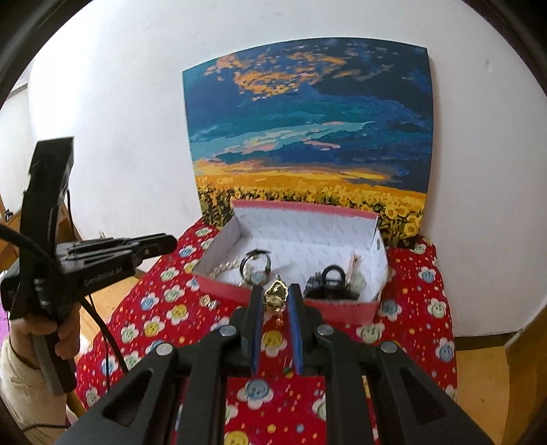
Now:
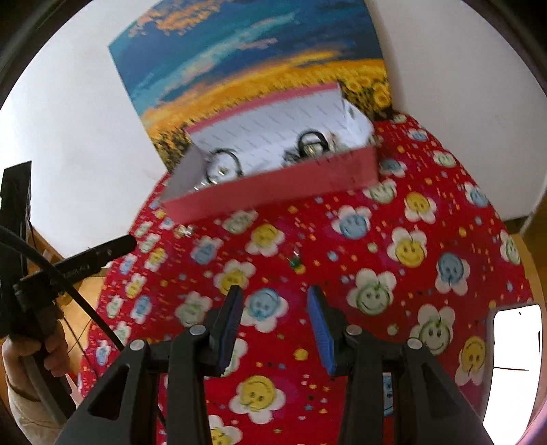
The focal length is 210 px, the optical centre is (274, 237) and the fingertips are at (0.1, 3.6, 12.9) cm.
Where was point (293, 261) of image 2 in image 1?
[286, 368]
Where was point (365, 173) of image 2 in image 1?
[364, 317]
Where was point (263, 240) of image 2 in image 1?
[270, 342]
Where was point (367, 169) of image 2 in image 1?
[366, 316]
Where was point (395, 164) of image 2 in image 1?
[394, 306]
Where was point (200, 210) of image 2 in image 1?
[226, 294]
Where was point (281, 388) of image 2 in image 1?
[253, 444]
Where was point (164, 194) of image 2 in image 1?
[199, 261]
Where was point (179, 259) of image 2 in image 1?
[198, 325]
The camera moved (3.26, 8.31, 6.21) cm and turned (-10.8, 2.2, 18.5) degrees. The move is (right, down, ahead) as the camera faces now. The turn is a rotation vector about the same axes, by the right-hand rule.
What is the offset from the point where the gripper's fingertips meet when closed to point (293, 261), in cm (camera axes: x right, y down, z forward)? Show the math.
In image 1: (286, 368)
Lens distortion: too large to triangulate
Depth by eye ≈ 18.4 cm
Right of the camera = (x - centre x) * depth / focal length = (293 - 274) * 18.4 / 210 = 1.7 cm
Down from the camera = (y - centre y) * depth / focal length = (261 - 237) * 18.4 / 210 = 2.1 cm
Offset = (right, down, depth) - fingertips = (1.7, 2.1, 18.4) - (0.1, 3.6, 12.9) = (1.6, -1.5, 5.5) cm
Would closing now pinch that exact spot? no
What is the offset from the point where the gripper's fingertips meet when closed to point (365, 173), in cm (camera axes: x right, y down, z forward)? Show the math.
In image 1: (364, 317)
Lens distortion: too large to triangulate
Depth by eye ≈ 19.6 cm
Right of the camera ≈ 9.4 cm
Down from the camera ≈ -6.6 cm
Offset = (right, down, depth) - fingertips = (9.4, -6.6, 19.6) - (0.1, 3.6, 12.9) = (9.3, -10.2, 6.7) cm
Would closing now pinch that exact spot? no
